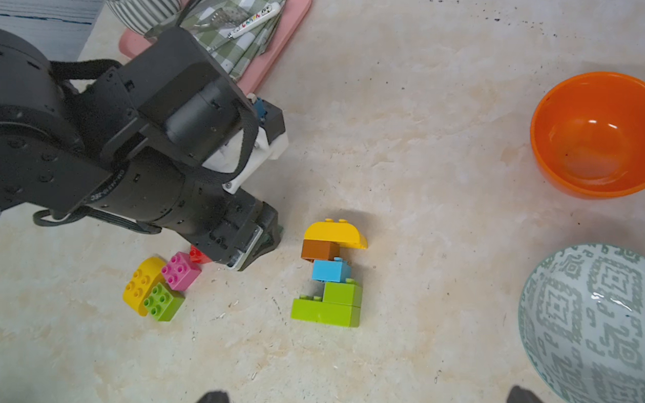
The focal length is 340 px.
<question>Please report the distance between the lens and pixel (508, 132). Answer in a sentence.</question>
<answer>The camera is 342 millimeters from pixel (508, 132).</answer>
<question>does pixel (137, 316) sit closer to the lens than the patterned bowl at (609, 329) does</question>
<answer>no</answer>
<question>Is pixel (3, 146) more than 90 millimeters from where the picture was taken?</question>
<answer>yes</answer>
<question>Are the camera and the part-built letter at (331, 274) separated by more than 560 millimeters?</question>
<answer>no</answer>
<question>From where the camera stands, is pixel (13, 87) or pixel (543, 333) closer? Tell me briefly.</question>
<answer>Looks like pixel (13, 87).</answer>
